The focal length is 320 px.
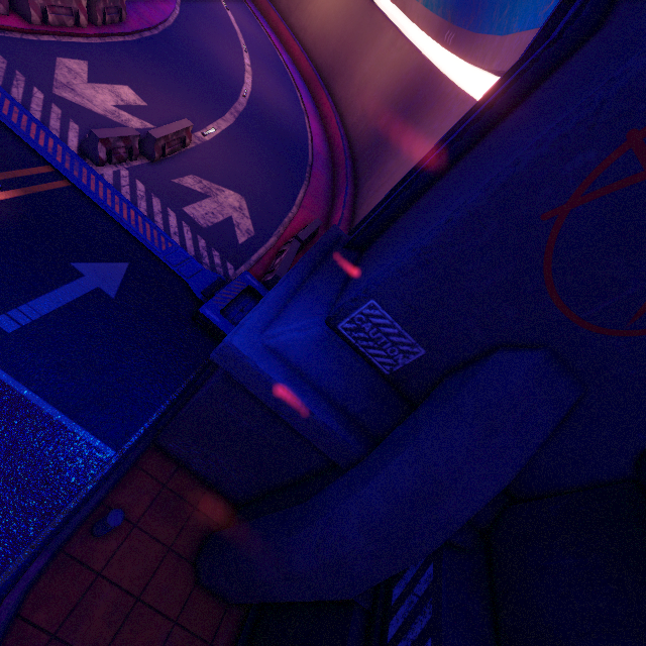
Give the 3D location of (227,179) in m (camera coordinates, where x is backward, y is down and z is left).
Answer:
(-13.01, -5.79, 3.84)

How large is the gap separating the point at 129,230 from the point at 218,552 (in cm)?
777

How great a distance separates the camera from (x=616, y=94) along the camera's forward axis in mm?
2162

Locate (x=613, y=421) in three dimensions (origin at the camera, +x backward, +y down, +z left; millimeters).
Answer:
(-3453, 1052, -3102)

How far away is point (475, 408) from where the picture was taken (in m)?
3.26

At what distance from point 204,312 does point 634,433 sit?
26.4 ft

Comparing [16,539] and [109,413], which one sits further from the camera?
[109,413]

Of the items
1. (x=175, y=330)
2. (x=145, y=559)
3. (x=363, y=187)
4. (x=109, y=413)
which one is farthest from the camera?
(x=363, y=187)

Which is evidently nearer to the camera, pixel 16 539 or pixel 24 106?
pixel 16 539

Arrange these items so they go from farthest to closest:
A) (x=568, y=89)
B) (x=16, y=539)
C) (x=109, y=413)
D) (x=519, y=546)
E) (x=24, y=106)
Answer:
(x=24, y=106), (x=109, y=413), (x=16, y=539), (x=519, y=546), (x=568, y=89)

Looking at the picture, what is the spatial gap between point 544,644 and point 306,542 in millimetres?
2572

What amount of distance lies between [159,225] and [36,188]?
2.70 metres

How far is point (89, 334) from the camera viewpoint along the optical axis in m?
6.61

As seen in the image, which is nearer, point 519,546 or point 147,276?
point 519,546

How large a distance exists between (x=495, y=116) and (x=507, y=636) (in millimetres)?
6298

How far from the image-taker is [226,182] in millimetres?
12844

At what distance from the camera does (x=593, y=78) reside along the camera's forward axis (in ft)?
8.08

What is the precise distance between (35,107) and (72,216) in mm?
3920

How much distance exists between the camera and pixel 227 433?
16.7ft

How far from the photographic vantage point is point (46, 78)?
965 cm

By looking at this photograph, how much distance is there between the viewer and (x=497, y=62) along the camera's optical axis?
9.95 meters

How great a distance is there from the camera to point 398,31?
21891 millimetres

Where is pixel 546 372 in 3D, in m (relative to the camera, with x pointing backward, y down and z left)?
(-3.29, 0.51, -2.27)
